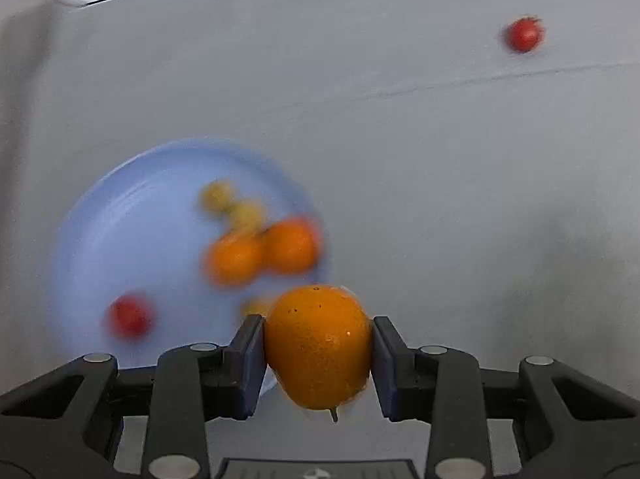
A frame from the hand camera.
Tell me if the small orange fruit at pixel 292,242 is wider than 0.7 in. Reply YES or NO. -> YES
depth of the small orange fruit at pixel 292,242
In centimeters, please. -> Approximately 30.0 cm.
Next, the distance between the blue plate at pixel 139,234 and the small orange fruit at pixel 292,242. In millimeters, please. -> Roughly 117 mm in a straight line.
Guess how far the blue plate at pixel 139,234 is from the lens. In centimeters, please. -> 33.2 cm.
